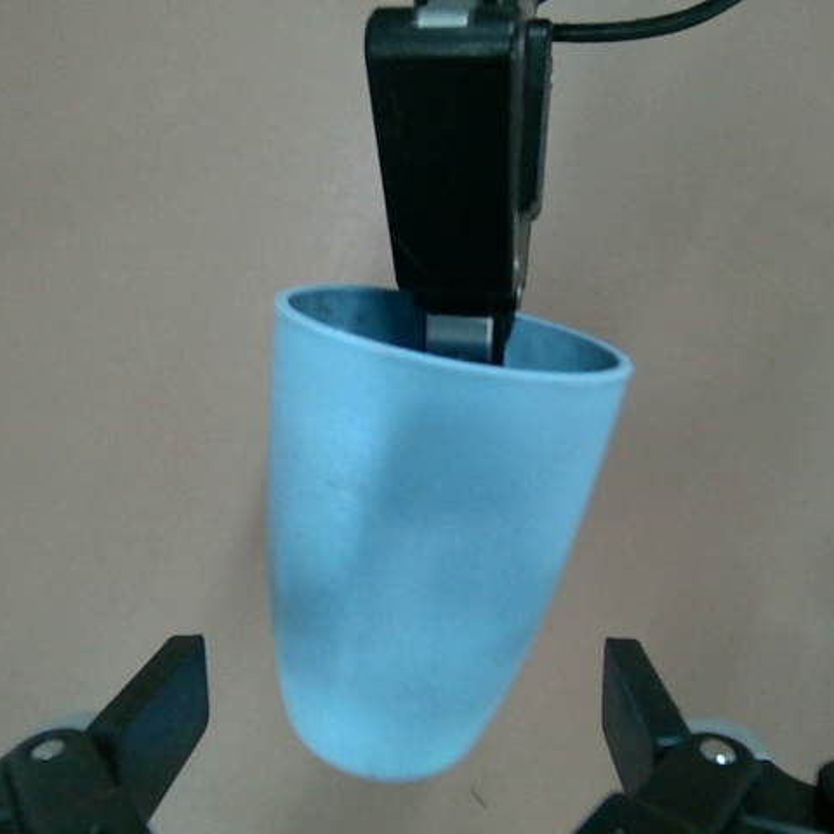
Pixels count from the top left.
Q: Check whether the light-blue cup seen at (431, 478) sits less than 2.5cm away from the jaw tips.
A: no
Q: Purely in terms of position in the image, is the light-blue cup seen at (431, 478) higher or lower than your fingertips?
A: higher
